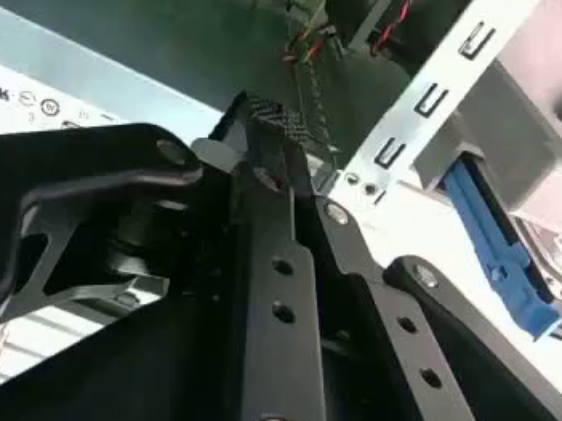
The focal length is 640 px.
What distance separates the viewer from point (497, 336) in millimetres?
112

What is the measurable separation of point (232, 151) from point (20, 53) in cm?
10.4

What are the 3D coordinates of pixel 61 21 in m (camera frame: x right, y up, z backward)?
(-0.074, 0.064, -0.204)

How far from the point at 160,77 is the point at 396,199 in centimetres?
25.5

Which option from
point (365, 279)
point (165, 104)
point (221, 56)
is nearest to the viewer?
point (365, 279)

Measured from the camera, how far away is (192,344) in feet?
0.274

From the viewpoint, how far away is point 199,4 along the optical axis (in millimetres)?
285

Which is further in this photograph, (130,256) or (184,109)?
(184,109)

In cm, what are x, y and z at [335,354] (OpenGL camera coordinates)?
(0.8, -2.1, -9.6)

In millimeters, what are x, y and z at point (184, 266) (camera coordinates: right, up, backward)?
(-17, -10, -113)

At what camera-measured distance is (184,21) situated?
26.1 cm

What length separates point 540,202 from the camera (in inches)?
10.16

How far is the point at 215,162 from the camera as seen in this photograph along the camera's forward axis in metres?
0.129

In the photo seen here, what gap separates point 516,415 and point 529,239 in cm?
22.5

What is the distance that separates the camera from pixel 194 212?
11.3 centimetres

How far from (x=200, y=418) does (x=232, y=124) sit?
0.094 metres

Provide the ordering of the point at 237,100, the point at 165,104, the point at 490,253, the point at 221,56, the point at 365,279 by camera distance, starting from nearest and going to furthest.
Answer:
the point at 365,279 < the point at 237,100 < the point at 165,104 < the point at 221,56 < the point at 490,253

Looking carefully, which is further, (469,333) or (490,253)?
(490,253)

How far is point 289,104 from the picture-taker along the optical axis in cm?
24.9

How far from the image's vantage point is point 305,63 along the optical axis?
0.287m

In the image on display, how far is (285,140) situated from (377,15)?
0.232ft

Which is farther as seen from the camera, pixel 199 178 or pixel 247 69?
pixel 247 69

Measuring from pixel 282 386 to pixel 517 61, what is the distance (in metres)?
0.345
